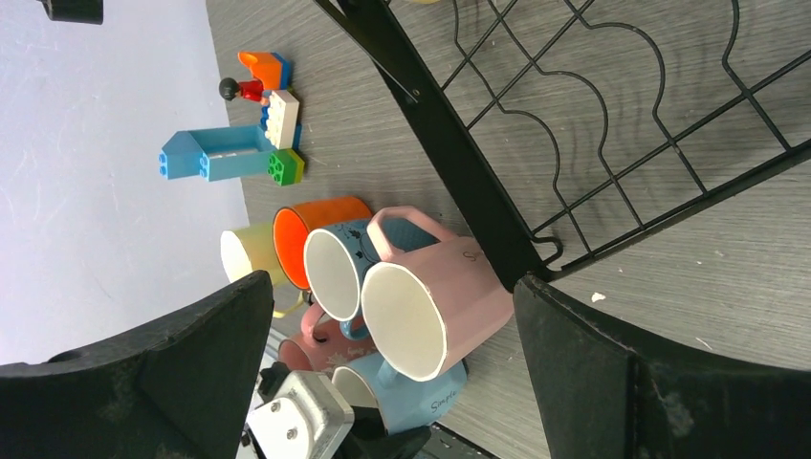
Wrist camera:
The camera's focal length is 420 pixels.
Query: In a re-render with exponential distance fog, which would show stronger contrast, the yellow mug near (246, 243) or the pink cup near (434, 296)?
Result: The pink cup
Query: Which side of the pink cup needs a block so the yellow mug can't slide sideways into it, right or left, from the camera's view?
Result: Left
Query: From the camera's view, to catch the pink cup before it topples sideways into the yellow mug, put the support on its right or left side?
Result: Left
